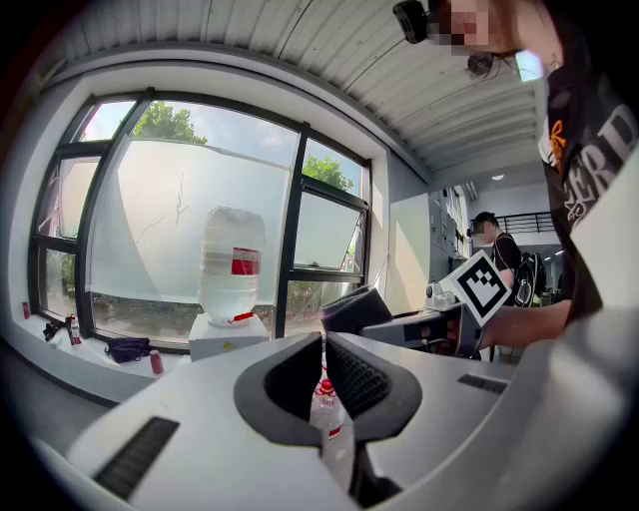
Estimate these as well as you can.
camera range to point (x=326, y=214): 1468mm
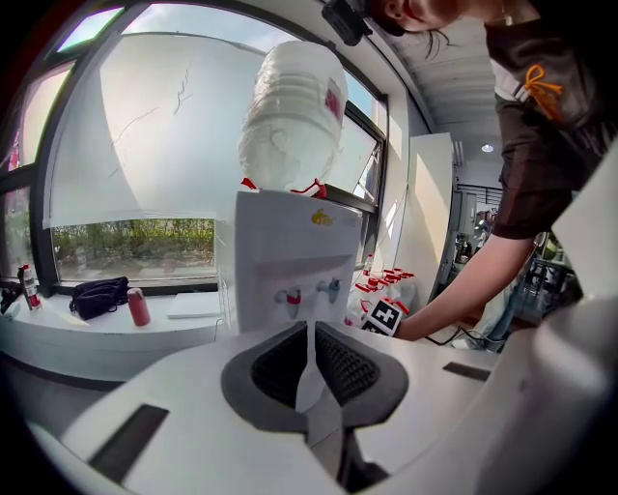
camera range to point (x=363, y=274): 1293mm
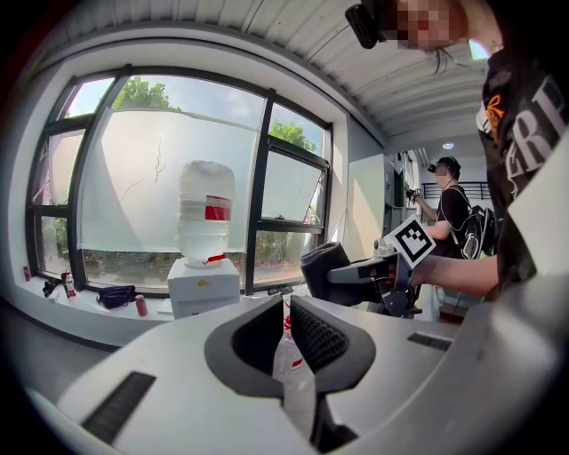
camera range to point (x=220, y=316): 69mm
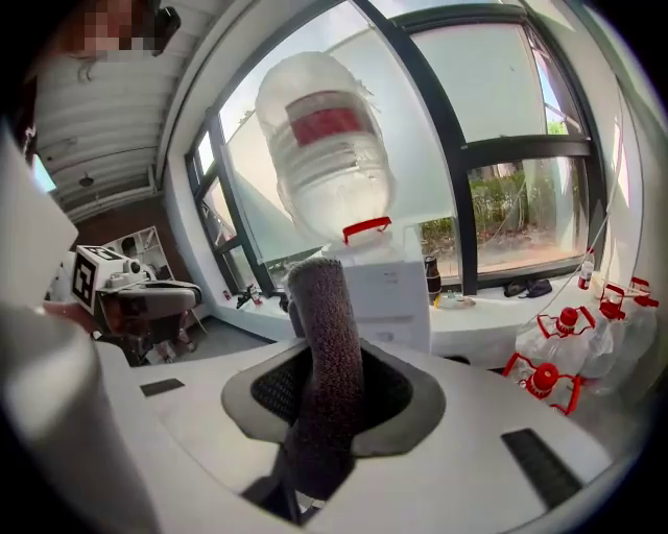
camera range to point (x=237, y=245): 1639mm
